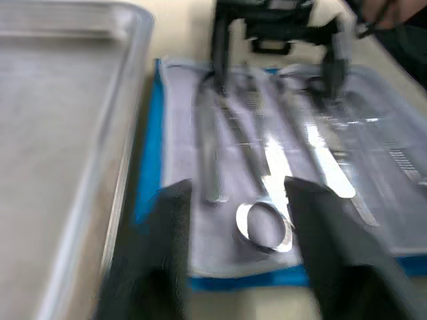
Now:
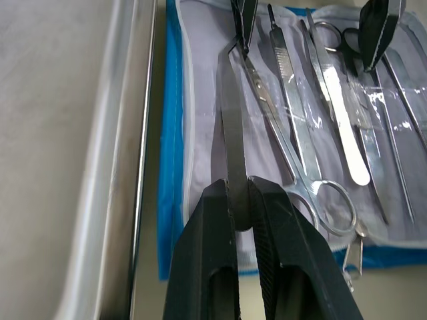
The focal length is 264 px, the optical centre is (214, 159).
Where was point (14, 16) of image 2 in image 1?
[30, 86]
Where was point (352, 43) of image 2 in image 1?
[317, 86]
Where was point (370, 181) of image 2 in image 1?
[351, 195]
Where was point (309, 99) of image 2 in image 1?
[283, 131]
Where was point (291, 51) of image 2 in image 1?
[263, 96]
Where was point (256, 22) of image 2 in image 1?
[233, 78]
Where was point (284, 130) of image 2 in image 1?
[259, 153]
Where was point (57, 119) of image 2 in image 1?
[50, 158]
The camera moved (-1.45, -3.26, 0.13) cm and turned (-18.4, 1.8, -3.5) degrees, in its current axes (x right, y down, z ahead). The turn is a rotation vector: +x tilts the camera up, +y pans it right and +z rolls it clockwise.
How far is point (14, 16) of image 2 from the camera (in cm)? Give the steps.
Same point in image 1: (30, 86)
Lens distortion: small
Without the rotation = (30, 86) rotated by (18.4, -1.8, 3.5) degrees = (-7, -36)
Parallax in y = -36 − 16 = -52 px
Pixels from centre = -36 − 159 = -195 px
Depth = (focal length × move down − pixels from centre × move ahead) / parallax = (264 × (-3.26) − (-195) × 0.13) / (-52) = (-860.64 − (-25.35)) / (-52) = -835.29 / (-52) = 16.1 cm
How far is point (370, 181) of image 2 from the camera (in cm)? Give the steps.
Same point in image 1: (351, 195)
Lens distortion: small
Without the rotation = (351, 195) rotated by (18.4, -1.8, 3.5) degrees = (341, 118)
Parallax in y = 118 − 181 = -63 px
Pixels from centre = 118 − 159 = -41 px
Depth = (focal length × move down − pixels from centre × move ahead) / parallax = (264 × (-3.26) − (-41) × 0.13) / (-63) = (-860.64 − (-5.33)) / (-63) = -855.31 / (-63) = 13.6 cm
